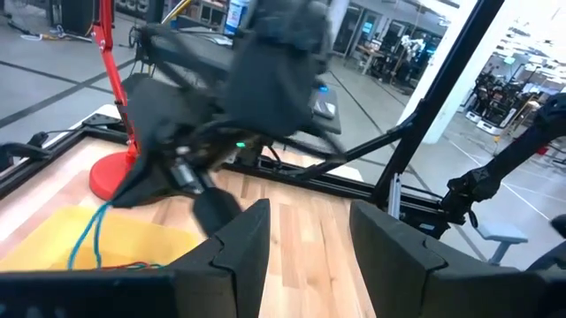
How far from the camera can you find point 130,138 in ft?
1.735

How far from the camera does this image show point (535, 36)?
14.233 ft

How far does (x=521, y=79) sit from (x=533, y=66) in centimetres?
22.2

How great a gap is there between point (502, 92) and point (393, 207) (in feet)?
18.100

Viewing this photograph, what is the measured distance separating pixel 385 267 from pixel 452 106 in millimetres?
4405

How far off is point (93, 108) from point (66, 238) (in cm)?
254.4

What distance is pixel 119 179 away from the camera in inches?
20.28

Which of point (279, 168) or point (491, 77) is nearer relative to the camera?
point (279, 168)

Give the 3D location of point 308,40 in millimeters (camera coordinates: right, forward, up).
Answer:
(15, 189, 81)

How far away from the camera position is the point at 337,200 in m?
0.730

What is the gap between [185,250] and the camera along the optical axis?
42.0 cm

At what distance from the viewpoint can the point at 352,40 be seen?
543.4cm

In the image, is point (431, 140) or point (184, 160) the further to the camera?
point (431, 140)

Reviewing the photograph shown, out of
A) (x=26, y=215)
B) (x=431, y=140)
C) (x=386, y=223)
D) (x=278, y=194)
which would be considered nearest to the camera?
(x=386, y=223)

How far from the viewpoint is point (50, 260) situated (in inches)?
14.91

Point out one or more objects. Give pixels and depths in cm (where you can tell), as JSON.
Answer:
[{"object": "blue rubber band", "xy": [88, 238]}, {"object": "bin", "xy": [53, 238], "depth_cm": 38.1}]

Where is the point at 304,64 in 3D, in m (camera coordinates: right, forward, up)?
(0.013, 0.190, 0.065)

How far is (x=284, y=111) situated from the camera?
0.620ft
